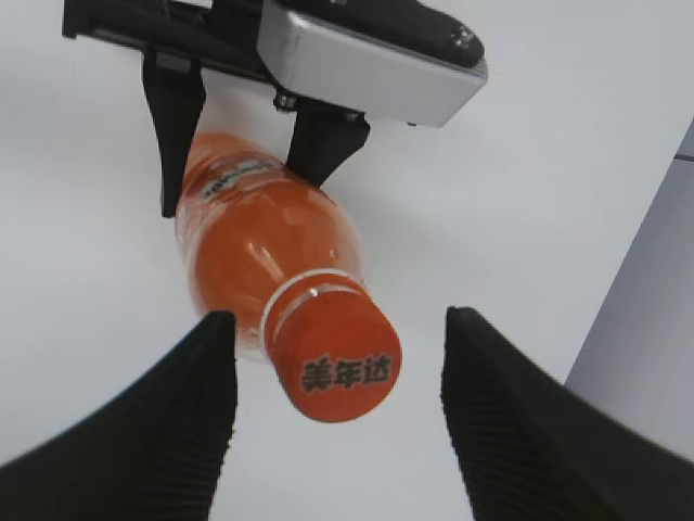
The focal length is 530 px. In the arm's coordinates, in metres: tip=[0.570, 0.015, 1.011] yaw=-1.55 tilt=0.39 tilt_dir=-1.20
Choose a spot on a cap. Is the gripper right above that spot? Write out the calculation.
Cap: pixel (339, 358)
Going straight down, the gripper lands at: (344, 352)
Error right in the picture: about -0.001 m
Error up in the picture: about -0.001 m
Picture right, in the arm's axes = (cos(yaw), sin(yaw)) = (cos(-1.55), sin(-1.55)) = (0.021, -1.000)
Picture up, in the arm's axes = (-sin(yaw), cos(yaw)) = (1.000, 0.021)
Move = error right * picture right + error up * picture up = -0.001 * (0.021, -1.000) + (-0.001) * (1.000, 0.021) = (-0.001, 0.001) m
New position = tip + move = (0.570, 0.015) + (-0.001, 0.001) = (0.569, 0.016) m
Distance to move = sqrt((-0.001)^2 + 0.001^2) = 0.001 m
Lined up (within 0.02 m)? 0.001 < 0.02, so yes
